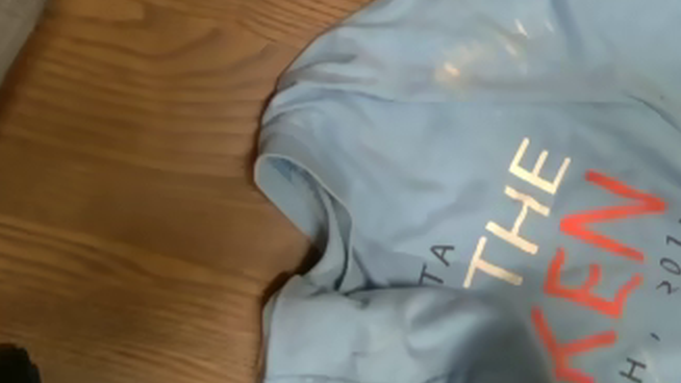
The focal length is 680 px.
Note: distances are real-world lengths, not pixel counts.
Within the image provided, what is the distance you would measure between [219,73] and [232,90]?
0.035 ft

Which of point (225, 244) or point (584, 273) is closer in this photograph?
point (225, 244)

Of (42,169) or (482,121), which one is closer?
(42,169)

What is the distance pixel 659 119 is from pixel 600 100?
41mm

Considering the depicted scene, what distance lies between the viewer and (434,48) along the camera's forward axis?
0.37 metres

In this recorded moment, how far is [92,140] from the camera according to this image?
0.35 metres

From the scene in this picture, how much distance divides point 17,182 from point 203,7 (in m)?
0.13

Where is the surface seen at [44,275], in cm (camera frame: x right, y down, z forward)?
(-14.8, 4.2, 34.7)

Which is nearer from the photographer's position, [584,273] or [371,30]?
[371,30]

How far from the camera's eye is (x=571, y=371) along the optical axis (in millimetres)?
393

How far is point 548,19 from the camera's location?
1.245 ft

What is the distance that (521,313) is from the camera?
38.4cm

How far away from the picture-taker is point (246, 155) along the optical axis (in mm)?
359

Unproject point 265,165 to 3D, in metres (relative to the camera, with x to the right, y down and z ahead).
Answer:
(-0.039, -0.014, 0.358)

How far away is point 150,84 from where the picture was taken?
34.9cm

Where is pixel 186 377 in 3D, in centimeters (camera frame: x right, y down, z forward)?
(-8.0, 9.7, 36.3)

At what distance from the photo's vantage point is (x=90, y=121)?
345mm

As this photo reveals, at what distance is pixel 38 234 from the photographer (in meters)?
0.34

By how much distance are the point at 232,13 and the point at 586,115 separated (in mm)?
209

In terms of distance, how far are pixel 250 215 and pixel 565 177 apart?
0.18 meters

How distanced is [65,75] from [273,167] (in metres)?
0.11
